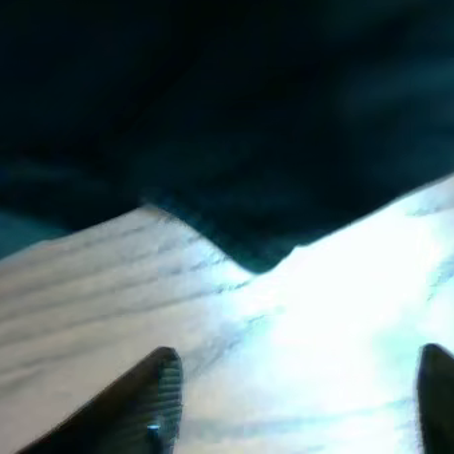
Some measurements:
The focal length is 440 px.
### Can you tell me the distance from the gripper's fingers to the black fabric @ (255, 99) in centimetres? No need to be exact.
Roughly 6 cm.

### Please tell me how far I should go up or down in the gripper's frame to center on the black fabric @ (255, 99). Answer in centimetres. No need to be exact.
Up by 5 cm.

